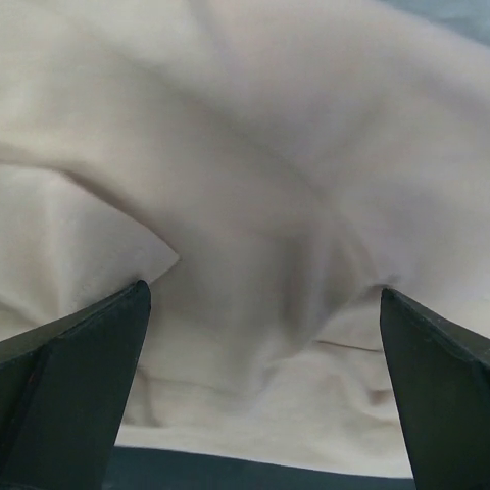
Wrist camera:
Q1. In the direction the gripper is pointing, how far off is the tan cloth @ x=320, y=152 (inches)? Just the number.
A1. 1.7

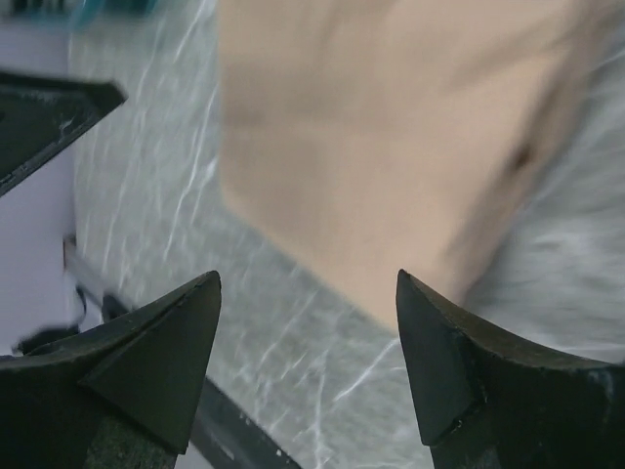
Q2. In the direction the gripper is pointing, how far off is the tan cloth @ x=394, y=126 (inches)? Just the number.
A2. 5.2

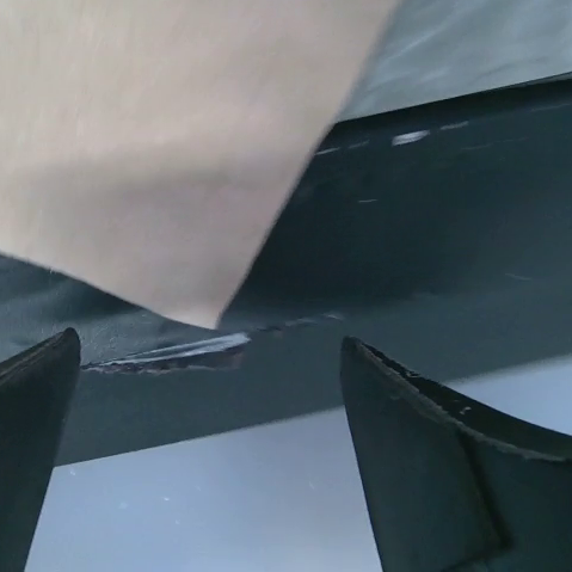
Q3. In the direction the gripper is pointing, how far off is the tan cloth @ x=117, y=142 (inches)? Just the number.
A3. 1.4

